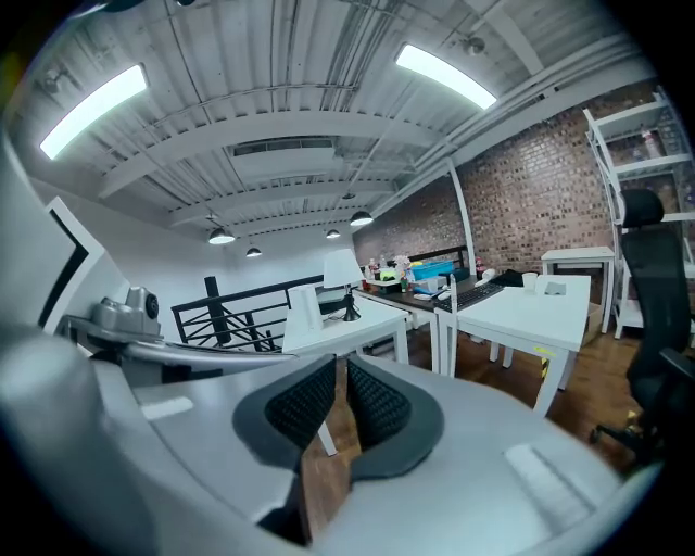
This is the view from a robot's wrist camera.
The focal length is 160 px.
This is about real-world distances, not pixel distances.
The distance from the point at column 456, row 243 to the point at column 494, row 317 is 2.76 m.
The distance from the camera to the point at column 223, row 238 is 2.63 m.
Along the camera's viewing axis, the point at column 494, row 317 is 0.47 m out.
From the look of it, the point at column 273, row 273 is 4.92 m from the camera.
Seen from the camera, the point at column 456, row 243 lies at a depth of 2.67 m.
